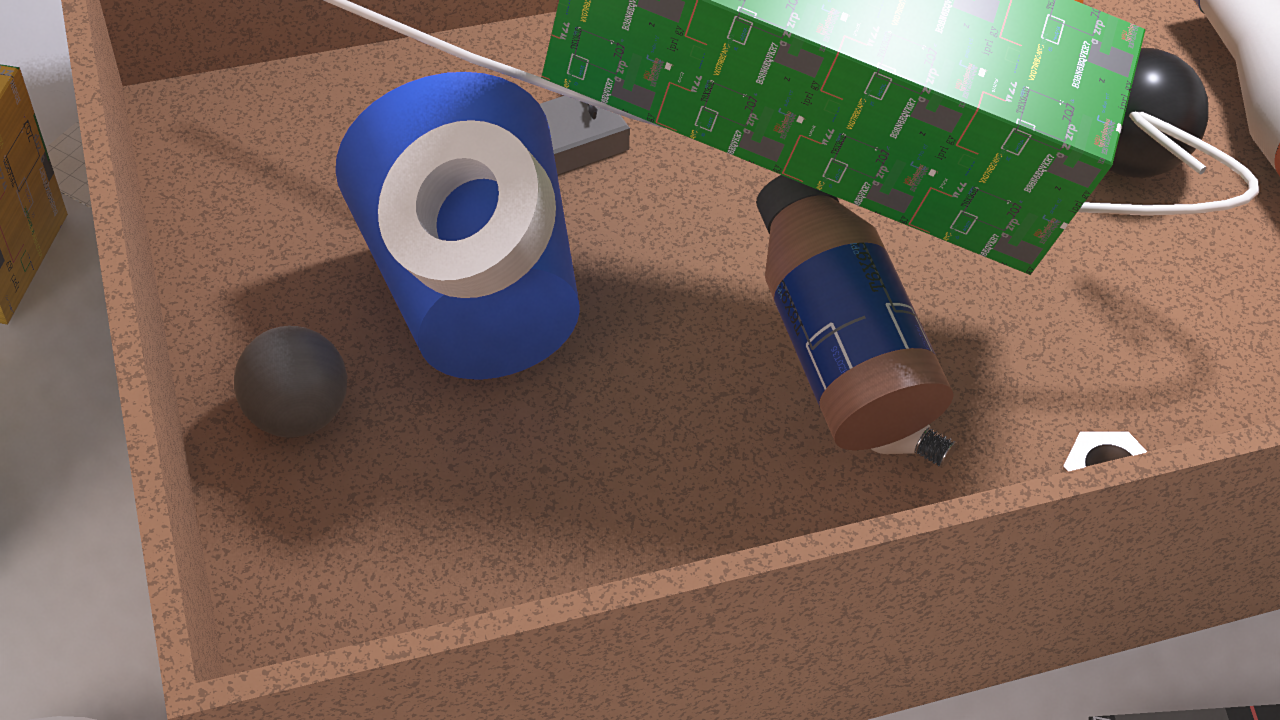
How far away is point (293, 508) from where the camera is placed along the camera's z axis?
2.163 feet

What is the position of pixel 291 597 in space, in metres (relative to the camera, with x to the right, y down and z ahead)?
(-0.127, 0.086, 0.635)

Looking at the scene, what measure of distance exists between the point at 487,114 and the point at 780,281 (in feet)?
0.430

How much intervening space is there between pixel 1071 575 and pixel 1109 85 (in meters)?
0.171

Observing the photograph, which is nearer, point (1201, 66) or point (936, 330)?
point (936, 330)

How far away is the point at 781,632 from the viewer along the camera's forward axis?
21.42 inches

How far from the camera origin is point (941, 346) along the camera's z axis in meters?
0.719

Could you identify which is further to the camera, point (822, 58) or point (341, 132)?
point (341, 132)

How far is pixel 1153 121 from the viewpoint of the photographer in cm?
70.3

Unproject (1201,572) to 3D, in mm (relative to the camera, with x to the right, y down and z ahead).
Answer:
(194, 73, 603)

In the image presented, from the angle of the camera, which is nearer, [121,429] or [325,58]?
[121,429]

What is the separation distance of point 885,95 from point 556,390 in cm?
18.5

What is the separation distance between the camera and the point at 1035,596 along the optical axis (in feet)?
1.897

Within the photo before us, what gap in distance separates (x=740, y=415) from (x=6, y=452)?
0.286 metres

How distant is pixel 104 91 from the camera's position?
0.654m

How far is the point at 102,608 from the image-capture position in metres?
0.633

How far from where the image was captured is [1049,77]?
1.981 feet
